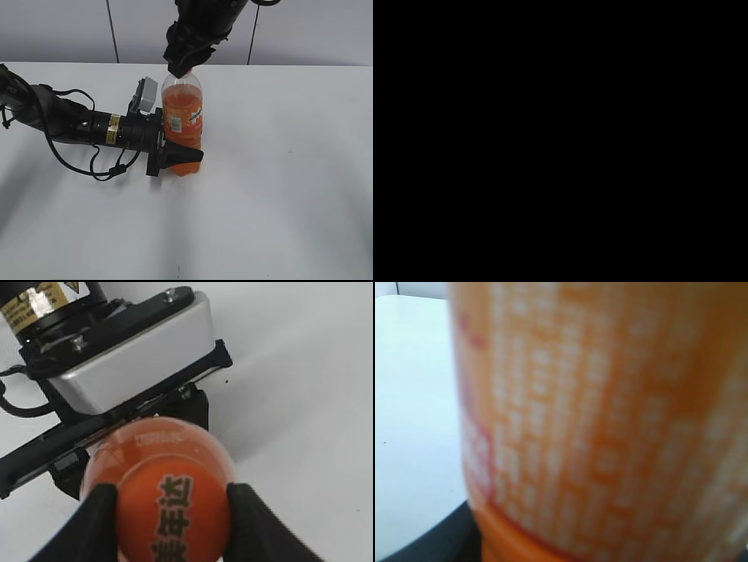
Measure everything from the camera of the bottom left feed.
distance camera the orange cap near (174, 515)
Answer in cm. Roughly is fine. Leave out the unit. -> 10
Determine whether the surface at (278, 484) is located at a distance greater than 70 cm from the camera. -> nope
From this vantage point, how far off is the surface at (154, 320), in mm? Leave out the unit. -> 177
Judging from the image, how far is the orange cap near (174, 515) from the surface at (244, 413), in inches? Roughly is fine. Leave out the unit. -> 10
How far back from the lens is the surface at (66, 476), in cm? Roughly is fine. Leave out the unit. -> 23
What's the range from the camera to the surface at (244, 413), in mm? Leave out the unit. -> 346
